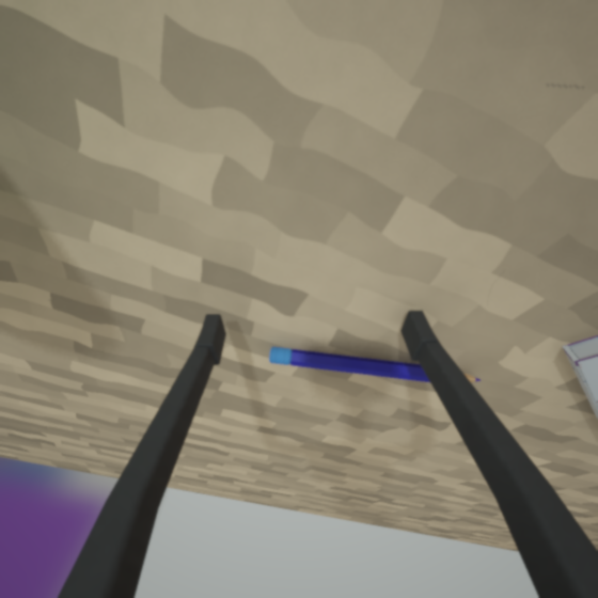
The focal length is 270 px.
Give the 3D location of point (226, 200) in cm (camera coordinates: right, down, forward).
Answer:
(-2.7, -3.7, 10.1)

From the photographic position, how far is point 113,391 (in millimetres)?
218

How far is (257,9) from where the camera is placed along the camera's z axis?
67 millimetres

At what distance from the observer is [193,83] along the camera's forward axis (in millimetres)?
78

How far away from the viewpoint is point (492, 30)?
0.218 feet

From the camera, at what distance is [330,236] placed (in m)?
0.108

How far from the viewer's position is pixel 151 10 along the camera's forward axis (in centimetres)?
6.9

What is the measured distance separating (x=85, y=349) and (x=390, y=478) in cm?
33.3

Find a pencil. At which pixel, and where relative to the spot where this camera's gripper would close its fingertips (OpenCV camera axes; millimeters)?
(350, 364), offset (22, 26, 23)

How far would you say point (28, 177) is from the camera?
0.102 meters

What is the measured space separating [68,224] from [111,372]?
0.410ft

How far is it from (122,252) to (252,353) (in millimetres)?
88

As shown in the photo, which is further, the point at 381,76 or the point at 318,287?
the point at 318,287

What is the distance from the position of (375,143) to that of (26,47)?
10.4 cm

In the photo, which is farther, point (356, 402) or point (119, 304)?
point (356, 402)

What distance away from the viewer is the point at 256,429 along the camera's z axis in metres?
0.247

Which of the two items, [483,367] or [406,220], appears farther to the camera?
[483,367]

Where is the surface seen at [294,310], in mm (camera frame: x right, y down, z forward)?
(-2, 6, 138)
